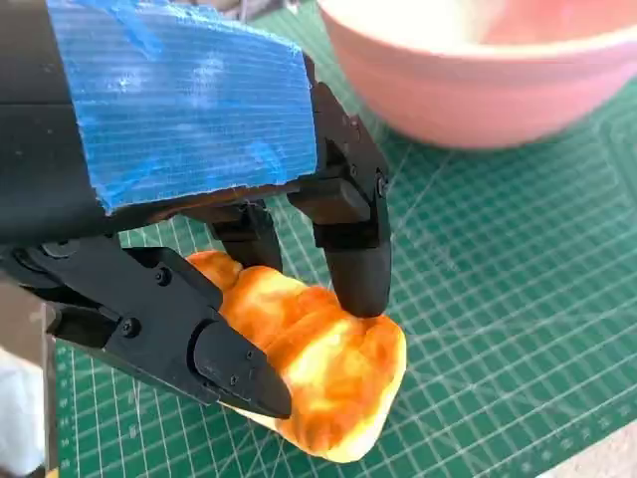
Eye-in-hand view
What's the distance to the spot at (504,28) from the camera position? Answer in a sentence.
Relative to the camera, the spot at (504,28) sits at a depth of 284 millimetres.
Please estimate how far the spot at (486,114) lies from the spot at (501,24). Reply in plain English.
Straight-line distance, the spot at (486,114) to the spot at (501,24): 152 millimetres.
What is the depth value of the spot at (191,310)? Answer in a sentence.
Measured from the camera, the spot at (191,310) is 87 millimetres away.
Distance, the spot at (191,310) to the spot at (504,28)? Answer in a sentence.
A string stretched from the spot at (191,310) to the spot at (504,28) would measure 309 millimetres.
Distance from camera to the spot at (501,24) minus distance to the spot at (519,365): what is it? Answer in a sentence.
The difference in camera distance, the spot at (501,24) minus the spot at (519,365), is 106 millimetres.
Which is nearer to the camera, would you say: the spot at (392,93) or the spot at (186,244)? Answer in a sentence.
The nearer to the camera, of the spot at (392,93) and the spot at (186,244), is the spot at (392,93).
How far does the camera sit from the spot at (486,114)? Answer in a sentence.
The distance between the lens and the spot at (486,114) is 183 millimetres.
Estimate how far the spot at (519,365) lies from the spot at (186,244) in the physical scene. Answer in a sentence.
A string stretched from the spot at (186,244) to the spot at (519,365) would measure 194 millimetres.
